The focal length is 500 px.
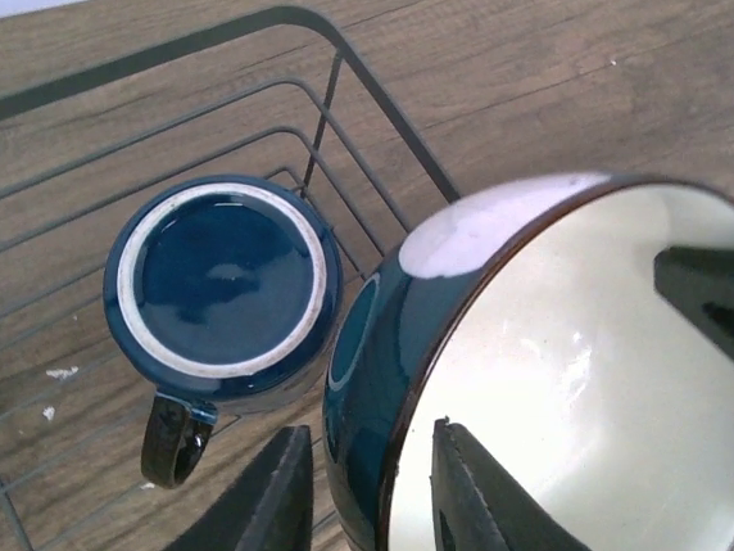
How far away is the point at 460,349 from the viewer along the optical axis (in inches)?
5.50

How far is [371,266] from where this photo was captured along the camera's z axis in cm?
29.9

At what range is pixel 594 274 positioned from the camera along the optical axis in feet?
0.456

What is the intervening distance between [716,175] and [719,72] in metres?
0.101

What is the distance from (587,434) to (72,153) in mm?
305

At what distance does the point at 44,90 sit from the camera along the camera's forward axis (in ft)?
0.595

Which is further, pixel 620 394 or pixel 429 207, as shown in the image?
pixel 429 207

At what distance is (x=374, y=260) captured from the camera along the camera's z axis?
0.300 m

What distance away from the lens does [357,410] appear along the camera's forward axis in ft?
0.294

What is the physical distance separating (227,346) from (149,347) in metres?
0.025

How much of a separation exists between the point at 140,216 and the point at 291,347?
71 millimetres

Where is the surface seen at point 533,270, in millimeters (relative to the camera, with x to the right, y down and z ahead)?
(46, -1, 139)

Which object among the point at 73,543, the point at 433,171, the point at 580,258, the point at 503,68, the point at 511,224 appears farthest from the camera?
the point at 503,68

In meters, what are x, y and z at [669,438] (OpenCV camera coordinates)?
(0.087, 0.047, 0.144)

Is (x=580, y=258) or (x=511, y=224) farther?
(x=580, y=258)

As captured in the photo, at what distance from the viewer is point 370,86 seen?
204mm

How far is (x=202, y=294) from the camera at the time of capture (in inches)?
6.79

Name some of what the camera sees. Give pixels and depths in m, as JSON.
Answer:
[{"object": "dark blue mug", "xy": [221, 279], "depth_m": 0.175}, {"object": "rack", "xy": [326, 100], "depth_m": 0.235}, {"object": "white hollow", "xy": [570, 383], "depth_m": 0.155}]
